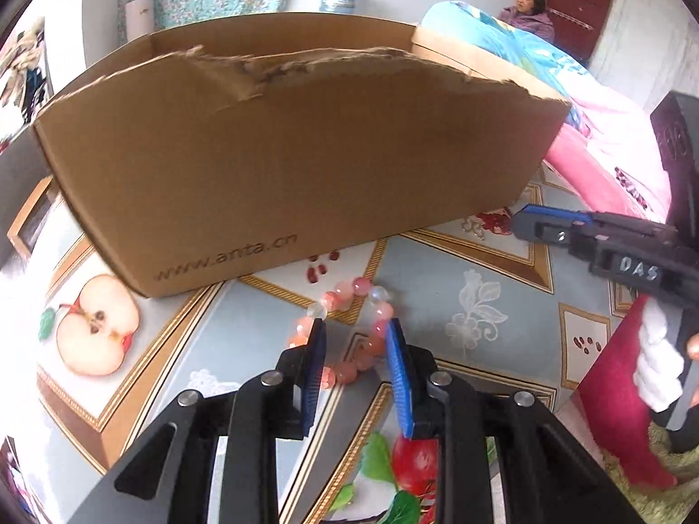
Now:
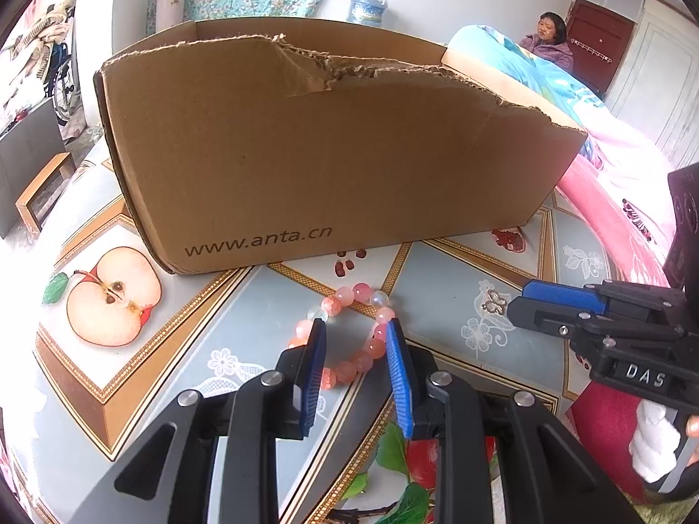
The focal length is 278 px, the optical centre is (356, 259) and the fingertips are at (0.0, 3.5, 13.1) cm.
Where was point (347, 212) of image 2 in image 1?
[308, 217]
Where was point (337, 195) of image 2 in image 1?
[292, 202]
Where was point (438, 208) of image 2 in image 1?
[410, 200]
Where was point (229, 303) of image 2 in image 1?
[204, 322]
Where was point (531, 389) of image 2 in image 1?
[527, 384]
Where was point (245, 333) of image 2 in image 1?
[221, 352]
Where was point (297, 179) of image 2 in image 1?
[244, 192]
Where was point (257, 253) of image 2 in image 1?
[225, 269]
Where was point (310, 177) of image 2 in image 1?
[258, 189]
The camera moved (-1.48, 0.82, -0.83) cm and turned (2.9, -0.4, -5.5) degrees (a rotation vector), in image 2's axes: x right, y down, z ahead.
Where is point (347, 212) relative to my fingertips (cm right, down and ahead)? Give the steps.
Same point in image 1: (308, 217)
Lens distortion: small
With the camera's turn undone = (308, 217) rotated by (-2.9, 0.4, 5.5) degrees = (314, 227)
Disparity in x = 314 - 347 = -33 px
Pixels from centre = 314 - 356 = -42 px
Depth = (focal length * move right - pixels from centre * move ahead) / disparity = (278 * (-1.48) - (-42) * (-0.83)) / (-33) = (-411.44 - 34.86) / (-33) = -446.3 / (-33) = 13.5 cm
Right of the camera = (x - centre x) * depth / focal length = (347 - 356) * 13.5 / 278 = -0.4 cm
Down from the camera = (y - centre y) * depth / focal length = (212 - 259) * 13.5 / 278 = -2.3 cm
Offset = (right, down, depth) - fingertips = (-0.4, -2.3, 13.5) - (0.0, 3.5, 13.1) = (-0.4, -5.8, 0.4) cm
Between the fingers? no
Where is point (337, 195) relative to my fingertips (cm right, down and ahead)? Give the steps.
Same point in image 1: (292, 202)
Lens distortion: small
With the camera's turn undone = (292, 202) rotated by (-2.9, 0.4, 5.5) degrees = (300, 211)
Disparity in x = 300 - 337 = -37 px
Pixels from centre = 300 - 356 = -56 px
Depth = (focal length * move right - pixels from centre * move ahead) / disparity = (278 * (-1.48) - (-56) * (-0.83)) / (-37) = (-411.44 - 46.48) / (-37) = -457.92 / (-37) = 12.4 cm
Right of the camera = (x - centre x) * depth / focal length = (337 - 356) * 12.4 / 278 = -0.8 cm
Down from the camera = (y - centre y) * depth / focal length = (195 - 259) * 12.4 / 278 = -2.9 cm
Offset = (right, down, depth) - fingertips = (-0.8, -2.9, 12.4) - (0.0, 3.5, 13.1) = (-0.8, -6.4, -0.7) cm
Between the fingers? no
